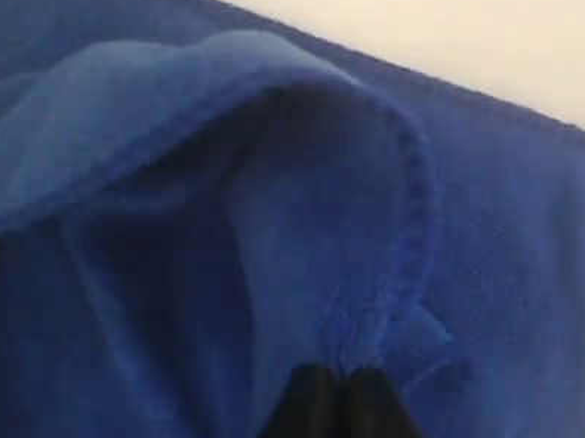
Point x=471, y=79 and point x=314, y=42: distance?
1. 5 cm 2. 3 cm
1

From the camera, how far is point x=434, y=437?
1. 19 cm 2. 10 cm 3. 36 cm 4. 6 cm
1

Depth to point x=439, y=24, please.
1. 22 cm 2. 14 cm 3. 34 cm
1

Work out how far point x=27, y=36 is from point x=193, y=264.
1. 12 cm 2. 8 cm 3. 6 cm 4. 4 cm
2

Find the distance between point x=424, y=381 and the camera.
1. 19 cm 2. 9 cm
1

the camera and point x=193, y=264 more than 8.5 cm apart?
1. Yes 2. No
1

